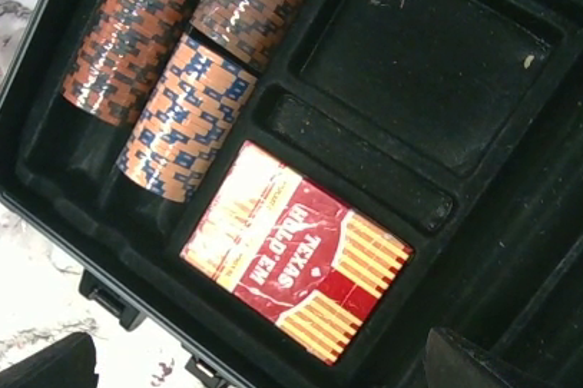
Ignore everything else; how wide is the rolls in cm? About 3.6 cm.
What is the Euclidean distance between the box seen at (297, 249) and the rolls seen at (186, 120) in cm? About 7.5 cm.
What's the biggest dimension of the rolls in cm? About 6.5 cm.
